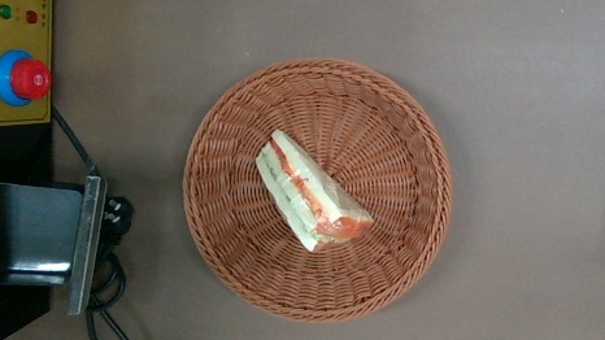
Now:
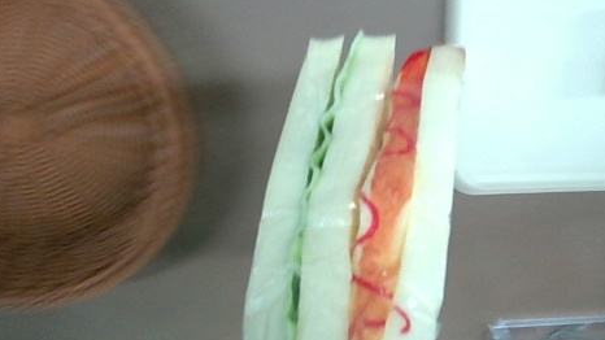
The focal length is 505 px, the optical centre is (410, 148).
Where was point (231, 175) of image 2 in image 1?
[457, 240]
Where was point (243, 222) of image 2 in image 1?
[458, 277]
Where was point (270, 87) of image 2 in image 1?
[498, 179]
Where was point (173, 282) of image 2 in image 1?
[395, 317]
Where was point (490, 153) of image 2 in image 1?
out of view
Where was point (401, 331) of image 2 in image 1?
moved
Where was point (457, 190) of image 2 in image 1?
out of view
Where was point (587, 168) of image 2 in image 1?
out of view
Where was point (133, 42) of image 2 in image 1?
[432, 139]
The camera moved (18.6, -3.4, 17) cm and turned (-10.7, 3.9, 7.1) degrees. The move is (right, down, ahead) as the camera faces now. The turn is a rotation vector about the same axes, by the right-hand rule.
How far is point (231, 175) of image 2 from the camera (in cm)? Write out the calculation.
Same point in image 1: (457, 240)
Lens distortion: small
Corrected for the turn = (457, 240) rotated by (10.7, -3.9, -7.1) degrees = (427, 140)
Shift in x = 427 - 231 = 196 px
Pixels from centre = 427 - 410 = 17 px
Depth = (focal length × move right - pixels from centre × move ahead) / shift = (505 × 18.6 - 17 × 17) / 196 = (9393 - 289) / 196 = 9104 / 196 = 46.4 cm
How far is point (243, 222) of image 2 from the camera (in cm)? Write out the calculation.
Same point in image 1: (458, 277)
Lens distortion: small
Corrected for the turn = (458, 277) rotated by (10.7, -3.9, -7.1) degrees = (432, 175)
Shift in x = 432 - 243 = 189 px
Pixels from centre = 432 - 410 = 22 px
Depth = (focal length × move right - pixels from centre × move ahead) / shift = (505 × 18.6 - 22 × 17) / 189 = (9393 - 374) / 189 = 9019 / 189 = 47.7 cm
